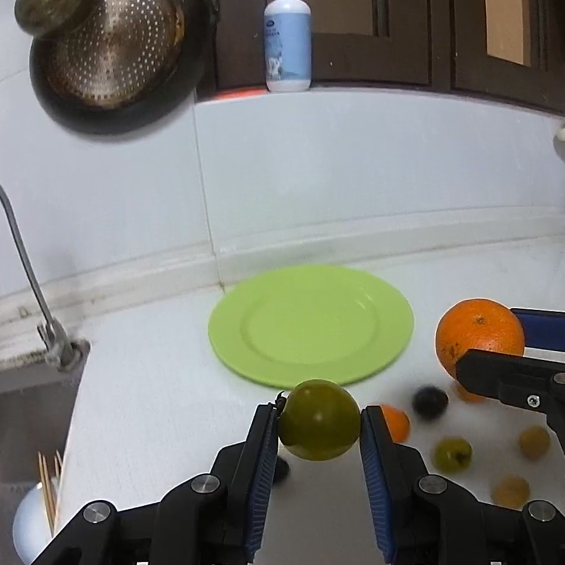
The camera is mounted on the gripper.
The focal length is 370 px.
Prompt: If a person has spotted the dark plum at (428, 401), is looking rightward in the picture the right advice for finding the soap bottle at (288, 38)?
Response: no

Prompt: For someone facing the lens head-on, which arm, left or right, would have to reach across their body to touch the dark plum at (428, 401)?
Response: right

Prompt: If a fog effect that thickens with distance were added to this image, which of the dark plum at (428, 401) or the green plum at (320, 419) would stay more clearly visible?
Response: the green plum

